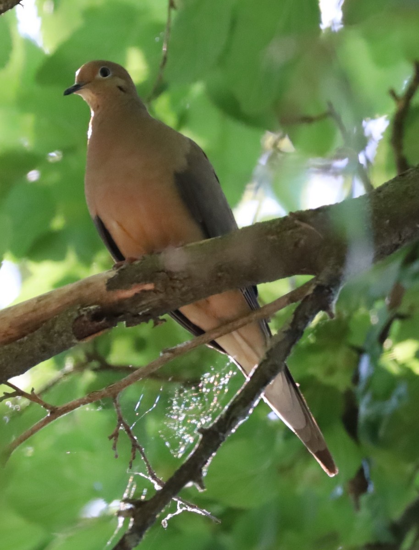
The camera is separated from the bare twig at (148, 466) by 0.456 meters.
Comparing the spot at pixel (373, 412) with the spot at pixel (347, 111), the object at greater depth is the spot at pixel (373, 412).
The range from the camera to the perched bird is 0.570 meters.
Relative to the camera, the spot at pixel (332, 384) sits at a depth of 0.541 meters.
distance from the perched bird at (173, 212) to the bare twig at (148, 466) is roughly 0.178 meters
As the crow flies, the spot at pixel (61, 161) to the spot at pixel (332, 384) is 0.221 meters.
From the viewpoint of this photo, the spot at pixel (61, 161) is 0.576 meters away.
